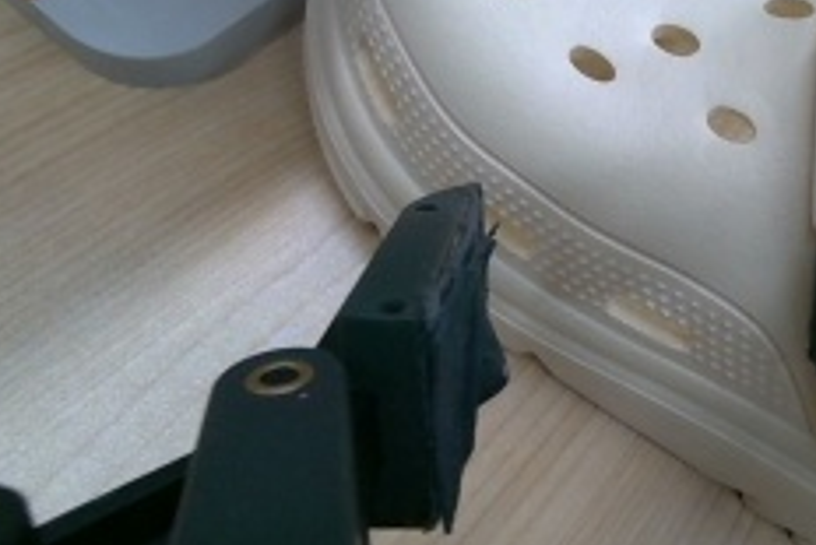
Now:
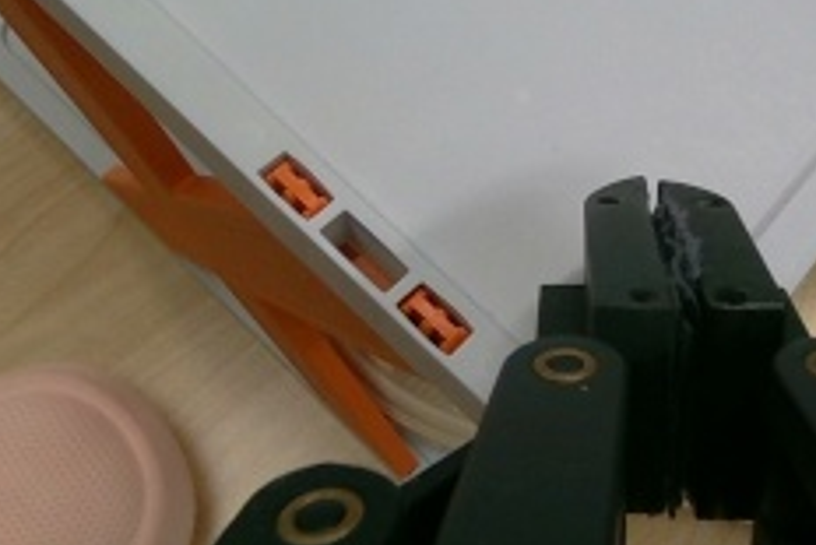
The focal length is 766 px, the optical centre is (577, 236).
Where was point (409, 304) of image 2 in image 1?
moved
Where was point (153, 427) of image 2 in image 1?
out of view
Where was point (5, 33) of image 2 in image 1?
out of view
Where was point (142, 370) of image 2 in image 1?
out of view
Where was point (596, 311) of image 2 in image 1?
on the gripper
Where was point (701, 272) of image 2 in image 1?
on the gripper
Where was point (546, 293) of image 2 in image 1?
on the gripper
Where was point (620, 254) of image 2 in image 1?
on the gripper
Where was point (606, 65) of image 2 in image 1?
out of view
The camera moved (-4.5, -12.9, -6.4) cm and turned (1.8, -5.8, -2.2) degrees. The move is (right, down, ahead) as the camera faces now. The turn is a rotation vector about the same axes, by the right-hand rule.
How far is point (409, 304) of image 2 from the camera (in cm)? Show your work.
In image 1: it moved, so can't triangulate
Estimated depth ≈ 10.3 cm
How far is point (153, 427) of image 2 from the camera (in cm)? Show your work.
In image 1: out of view, so can't triangulate
Estimated depth ≈ 22.4 cm
